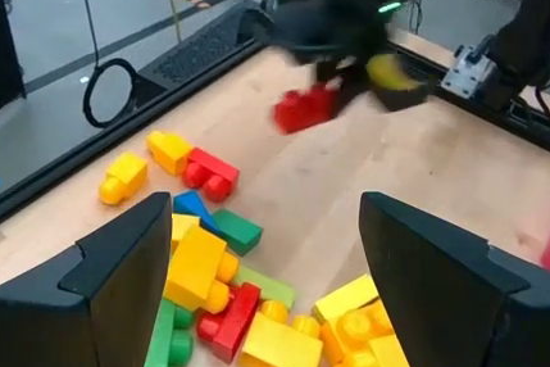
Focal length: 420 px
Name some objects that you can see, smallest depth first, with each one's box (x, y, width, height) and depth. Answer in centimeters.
- yellow toy block: [164, 226, 76, 87]; 36.1 cm
- green toy block: [233, 264, 62, 45]; 40.4 cm
- yellow toy block: [312, 275, 67, 48]; 40.8 cm
- green toy block: [213, 209, 50, 48]; 43.9 cm
- blue toy block: [173, 190, 49, 46]; 44.6 cm
- yellow toy block: [99, 153, 48, 52]; 45.9 cm
- yellow toy block: [146, 131, 46, 45]; 49.1 cm

